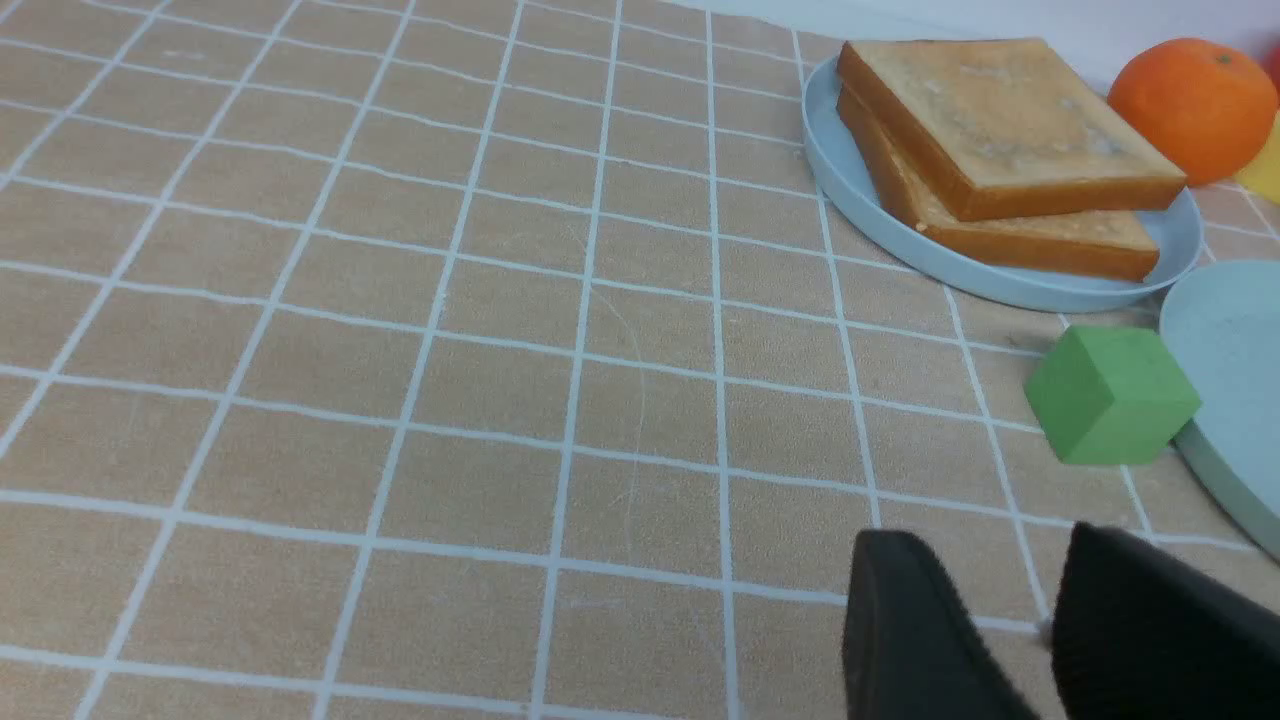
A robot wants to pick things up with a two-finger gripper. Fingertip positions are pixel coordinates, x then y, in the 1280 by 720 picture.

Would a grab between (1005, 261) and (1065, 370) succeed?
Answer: No

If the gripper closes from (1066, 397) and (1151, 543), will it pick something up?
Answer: No

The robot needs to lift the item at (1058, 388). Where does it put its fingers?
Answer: [[1035, 340], [1107, 493]]

